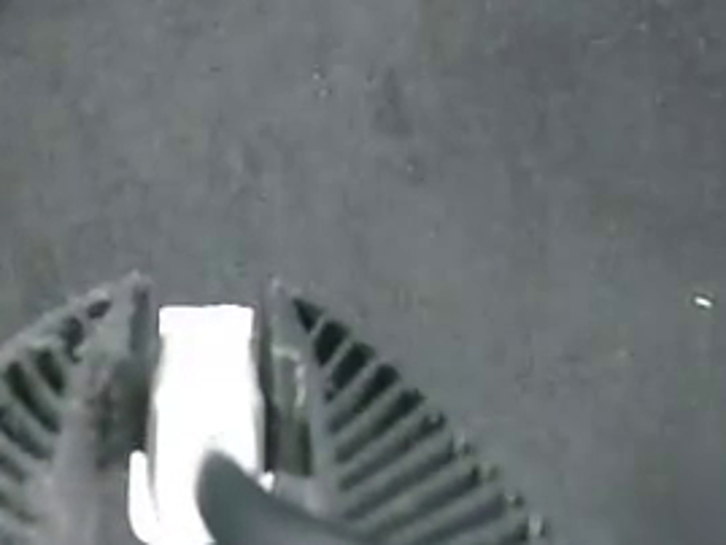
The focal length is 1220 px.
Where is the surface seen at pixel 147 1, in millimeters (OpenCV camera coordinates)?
(-39, -49, 217)

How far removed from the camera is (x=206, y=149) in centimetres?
21.8

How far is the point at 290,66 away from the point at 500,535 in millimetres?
137

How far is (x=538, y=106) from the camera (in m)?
0.221

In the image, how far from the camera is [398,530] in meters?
0.097

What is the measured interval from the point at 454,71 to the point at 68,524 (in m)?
0.141

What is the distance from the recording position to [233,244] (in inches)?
8.64

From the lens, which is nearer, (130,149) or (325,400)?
(325,400)

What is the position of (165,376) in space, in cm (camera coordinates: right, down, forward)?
(-1.9, 1.0, 12.1)

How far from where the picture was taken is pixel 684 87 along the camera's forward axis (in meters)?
0.222

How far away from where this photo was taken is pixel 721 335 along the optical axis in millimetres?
224

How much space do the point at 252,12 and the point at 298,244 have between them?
43 millimetres

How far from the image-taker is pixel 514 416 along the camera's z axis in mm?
223

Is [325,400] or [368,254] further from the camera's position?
[368,254]

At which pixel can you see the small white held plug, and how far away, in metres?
(195,408), 0.119 metres

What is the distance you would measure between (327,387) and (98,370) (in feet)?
0.069

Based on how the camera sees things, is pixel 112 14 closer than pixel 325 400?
No

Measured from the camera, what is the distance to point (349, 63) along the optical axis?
0.219 m
